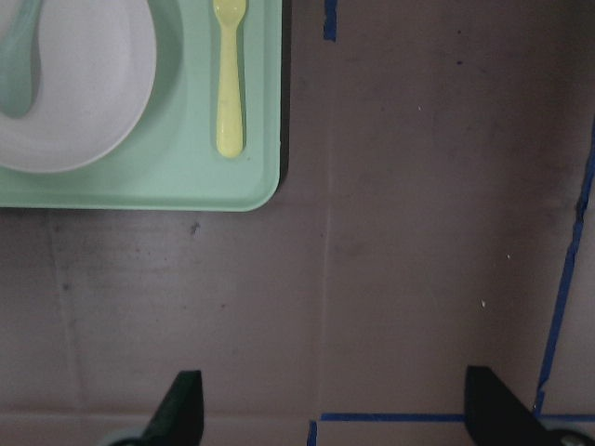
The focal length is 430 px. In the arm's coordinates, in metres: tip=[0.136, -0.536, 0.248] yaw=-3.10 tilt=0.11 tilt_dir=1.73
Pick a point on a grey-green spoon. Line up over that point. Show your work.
Grey-green spoon: pixel (17, 88)
Where the gripper would land: (310, 231)
Offset right in the image ≈ -0.239 m
Offset up in the image ≈ 0.130 m
Image right, in the arm's axes = (cos(yaw), sin(yaw)) = (cos(-3.10), sin(-3.10)) = (-0.999, -0.042)
Image up, in the arm's axes = (-sin(yaw), cos(yaw)) = (0.042, -0.999)
Move = offset right × image right + offset up × image up = -0.239 × (-0.999, -0.042) + 0.130 × (0.042, -0.999) = (0.244, -0.120) m
New position = tip + move = (0.136, -0.536) + (0.244, -0.120) = (0.380, -0.656) m
Length of the move = √(0.244² + (-0.120)²) = 0.272 m
Lined up already (within 0.02 m)? 0.272 ≥ 0.02, so no
